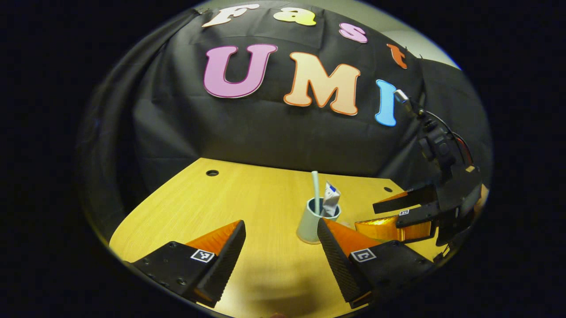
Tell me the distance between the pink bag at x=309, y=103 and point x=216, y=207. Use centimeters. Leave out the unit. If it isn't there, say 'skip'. skip
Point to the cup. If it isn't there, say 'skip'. x=311, y=225
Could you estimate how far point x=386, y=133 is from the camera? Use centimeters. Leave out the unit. 58.1
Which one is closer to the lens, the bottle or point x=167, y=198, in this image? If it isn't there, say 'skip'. skip
